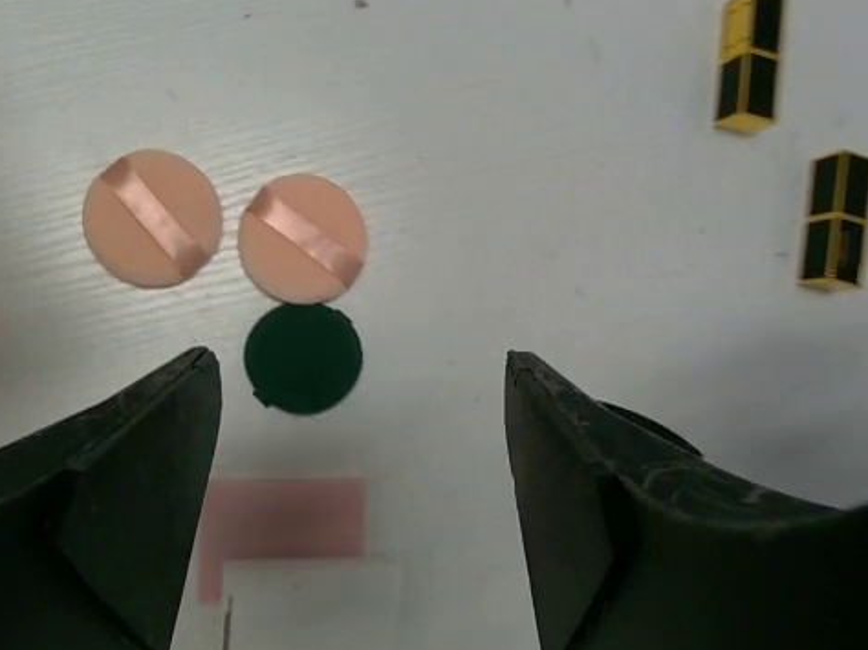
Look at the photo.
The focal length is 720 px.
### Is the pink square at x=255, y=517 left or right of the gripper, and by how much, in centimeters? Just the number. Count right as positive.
-5.2

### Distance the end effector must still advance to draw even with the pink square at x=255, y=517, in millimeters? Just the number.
38

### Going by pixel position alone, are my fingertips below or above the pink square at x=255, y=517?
above

